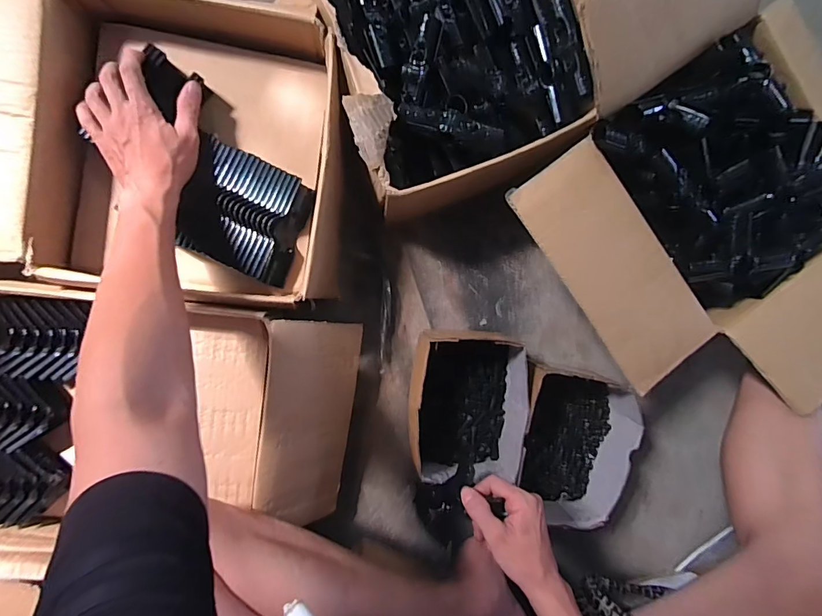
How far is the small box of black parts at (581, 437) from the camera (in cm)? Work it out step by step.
Edges: (579, 374), (579, 530)
True span ≈ 22.9 cm
Apparent span = 530 − 374 = 156 px
Focal length ≈ 430 px
Depth = focal length × true span ÷ apparent span = 430 × 22.9 ÷ 156 = 63.1 cm
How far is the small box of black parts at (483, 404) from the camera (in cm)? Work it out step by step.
Edges: (472, 331), (472, 482)
True span ≈ 21.5 cm
Apparent span = 482 − 331 = 151 px
Depth = focal length × true span ÷ apparent span = 430 × 21.5 ÷ 151 = 61.2 cm
